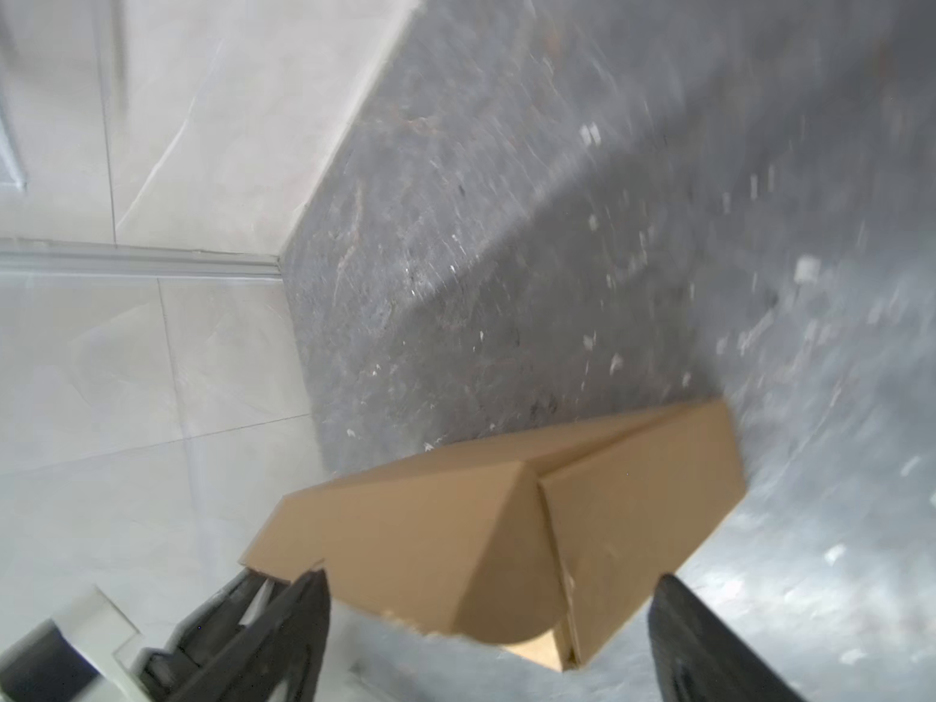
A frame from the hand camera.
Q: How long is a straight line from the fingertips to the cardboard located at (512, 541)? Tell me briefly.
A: Something like 0.023 metres.
